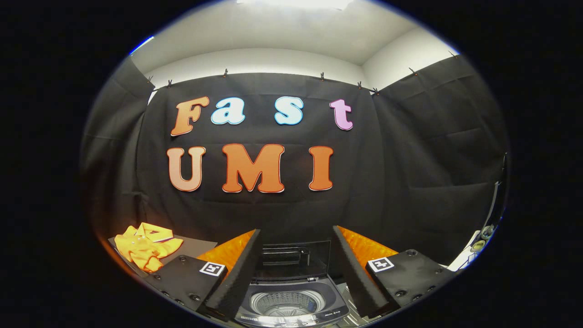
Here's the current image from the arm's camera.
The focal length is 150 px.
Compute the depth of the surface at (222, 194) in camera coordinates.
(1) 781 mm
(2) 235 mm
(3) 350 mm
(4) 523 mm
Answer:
1
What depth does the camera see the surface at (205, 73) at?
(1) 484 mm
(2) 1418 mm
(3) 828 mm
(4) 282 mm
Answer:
3
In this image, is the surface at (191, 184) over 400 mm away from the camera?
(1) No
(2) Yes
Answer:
2
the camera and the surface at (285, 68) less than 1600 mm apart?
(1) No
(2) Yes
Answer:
2
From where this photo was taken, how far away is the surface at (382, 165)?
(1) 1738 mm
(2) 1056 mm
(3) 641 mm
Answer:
2
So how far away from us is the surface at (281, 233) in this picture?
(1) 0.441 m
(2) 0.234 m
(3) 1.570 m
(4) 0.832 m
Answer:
4
